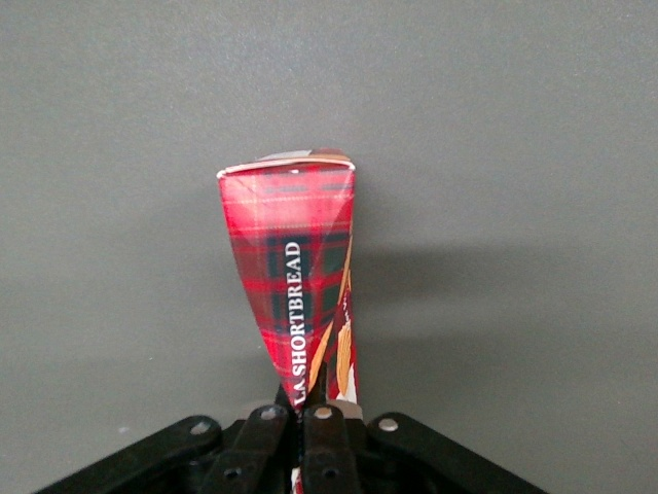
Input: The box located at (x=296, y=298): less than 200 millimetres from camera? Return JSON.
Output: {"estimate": true}
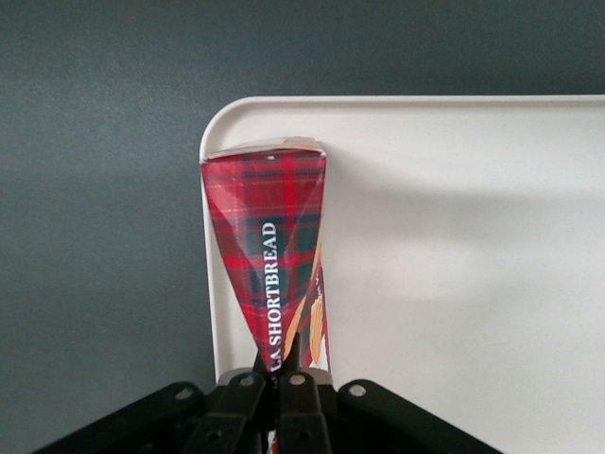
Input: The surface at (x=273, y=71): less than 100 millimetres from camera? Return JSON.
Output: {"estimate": false}
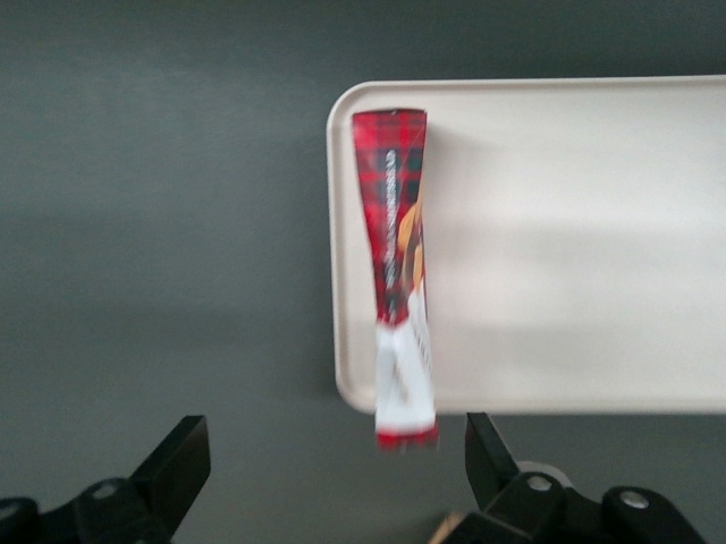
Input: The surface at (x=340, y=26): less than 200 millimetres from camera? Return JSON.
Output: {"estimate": false}
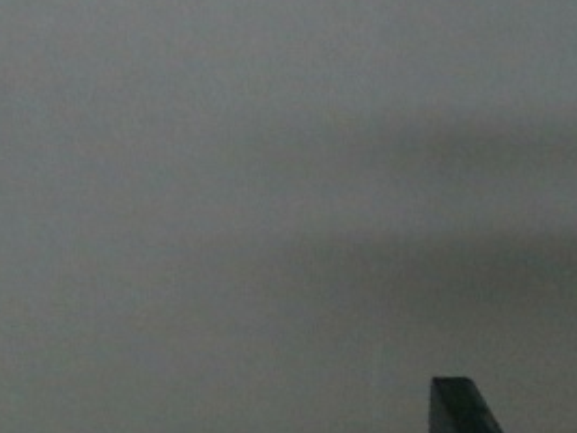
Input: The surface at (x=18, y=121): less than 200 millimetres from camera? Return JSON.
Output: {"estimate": false}
